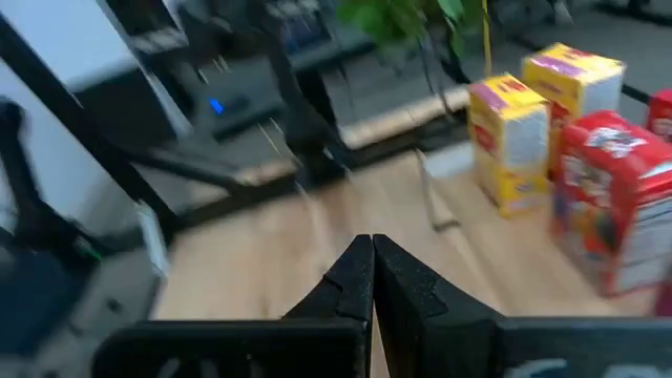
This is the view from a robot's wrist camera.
The estimated depth of the spot at pixel (651,34) from the camera is 2.32 m.
Of the two, the spot at pixel (338,301) and the spot at pixel (631,269), the farther is the spot at pixel (631,269).
The spot at pixel (557,23) has a depth from the camera of 2.90 m.
The 3D distance between the spot at pixel (27,227) and the spot at pixel (557,23) comes to 3.66 m.
Looking through the camera, the spot at pixel (27,227) is about 0.70 m away.
The spot at pixel (343,195) sits 0.70 m from the camera.
Seen from the camera, the spot at pixel (260,203) lies at a depth of 0.76 m.
